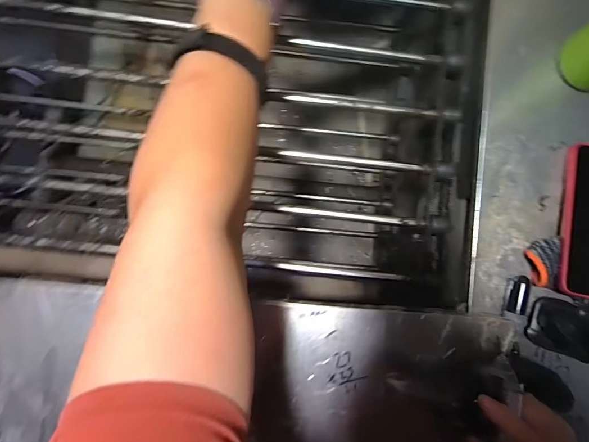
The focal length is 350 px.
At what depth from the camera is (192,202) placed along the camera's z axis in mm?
195

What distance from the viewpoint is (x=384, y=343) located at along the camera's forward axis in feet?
1.141

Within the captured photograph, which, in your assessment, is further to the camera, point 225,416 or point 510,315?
point 510,315

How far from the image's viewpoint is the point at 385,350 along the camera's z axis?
1.140ft

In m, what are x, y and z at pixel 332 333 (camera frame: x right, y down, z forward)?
(0.038, 0.114, 0.347)

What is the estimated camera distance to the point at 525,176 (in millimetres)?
354

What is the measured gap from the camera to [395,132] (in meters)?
0.670

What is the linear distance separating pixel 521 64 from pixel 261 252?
2.735ft

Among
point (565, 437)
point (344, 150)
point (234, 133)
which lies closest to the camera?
point (234, 133)

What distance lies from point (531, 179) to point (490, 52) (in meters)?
0.146

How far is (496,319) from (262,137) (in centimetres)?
84.6

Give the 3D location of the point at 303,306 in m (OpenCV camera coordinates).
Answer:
(0.010, 0.086, 0.351)

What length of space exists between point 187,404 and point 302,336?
0.198 meters

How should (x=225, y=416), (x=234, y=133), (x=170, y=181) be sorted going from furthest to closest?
(x=234, y=133)
(x=170, y=181)
(x=225, y=416)

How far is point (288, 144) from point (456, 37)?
2.234 feet

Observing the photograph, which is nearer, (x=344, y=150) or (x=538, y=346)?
(x=538, y=346)

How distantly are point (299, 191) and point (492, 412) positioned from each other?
2.397ft

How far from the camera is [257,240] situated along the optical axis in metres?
1.066

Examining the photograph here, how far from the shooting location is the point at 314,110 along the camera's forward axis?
3.591 ft

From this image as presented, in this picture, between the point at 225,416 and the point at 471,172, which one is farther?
the point at 471,172

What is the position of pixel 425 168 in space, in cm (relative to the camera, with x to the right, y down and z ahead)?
(15.4, -6.2, 39.5)

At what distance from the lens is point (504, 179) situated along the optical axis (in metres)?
0.354

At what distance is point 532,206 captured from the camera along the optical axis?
0.352 meters
